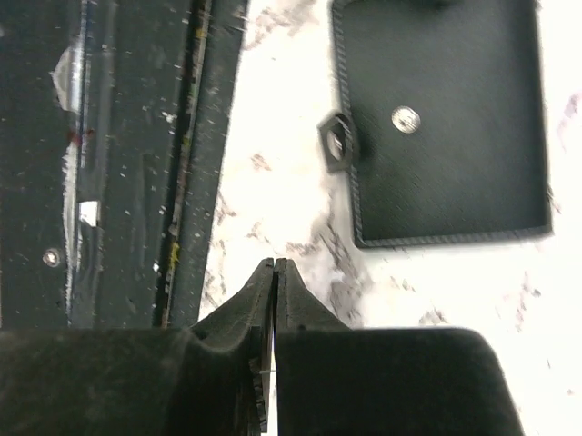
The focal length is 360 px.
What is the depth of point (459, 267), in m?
0.17
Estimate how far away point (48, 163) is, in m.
0.22
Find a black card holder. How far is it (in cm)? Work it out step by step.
Pixel: (435, 136)
Opposite edges: (320, 126), (543, 113)
Span in pixels = sqrt((543 - 320)**2 + (126 - 113)**2) = 223 px
Actual span ~ 8.8 cm
Depth = focal length * actual span / span in pixels = 360 * 8.8 / 223 = 14.2 cm
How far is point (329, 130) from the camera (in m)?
0.16
